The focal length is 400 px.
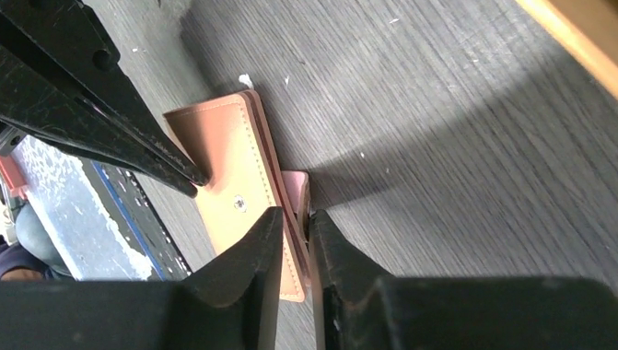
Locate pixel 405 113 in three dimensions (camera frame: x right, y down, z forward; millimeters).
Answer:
(32, -21, 134)

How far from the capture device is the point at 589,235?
11.0 cm

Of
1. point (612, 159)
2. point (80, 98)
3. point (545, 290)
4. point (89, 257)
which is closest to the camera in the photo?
point (545, 290)

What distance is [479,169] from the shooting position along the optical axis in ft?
0.408

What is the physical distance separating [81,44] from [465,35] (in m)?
0.133

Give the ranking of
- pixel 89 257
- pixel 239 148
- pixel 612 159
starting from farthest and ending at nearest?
pixel 89 257
pixel 239 148
pixel 612 159

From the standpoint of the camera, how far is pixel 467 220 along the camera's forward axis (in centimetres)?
13.4

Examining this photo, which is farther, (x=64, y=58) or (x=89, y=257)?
(x=89, y=257)

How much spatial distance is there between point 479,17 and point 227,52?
4.53 inches

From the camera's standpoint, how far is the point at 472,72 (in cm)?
11.4

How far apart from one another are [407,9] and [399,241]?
0.086m

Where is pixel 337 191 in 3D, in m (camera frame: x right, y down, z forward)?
(0.012, 0.007, 0.172)

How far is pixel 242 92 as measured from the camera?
0.178 m

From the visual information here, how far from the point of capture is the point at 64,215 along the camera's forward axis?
1.897 feet

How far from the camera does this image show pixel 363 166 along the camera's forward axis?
156 millimetres

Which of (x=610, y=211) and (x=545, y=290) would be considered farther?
(x=610, y=211)

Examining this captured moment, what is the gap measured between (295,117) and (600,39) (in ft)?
0.397

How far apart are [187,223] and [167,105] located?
0.094m

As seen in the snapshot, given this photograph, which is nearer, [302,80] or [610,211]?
[610,211]

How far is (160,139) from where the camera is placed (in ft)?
0.592

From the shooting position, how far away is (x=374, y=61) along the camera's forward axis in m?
0.134

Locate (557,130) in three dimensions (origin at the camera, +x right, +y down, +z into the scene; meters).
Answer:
(0.065, -0.012, 0.105)

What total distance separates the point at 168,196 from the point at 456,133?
0.235 meters
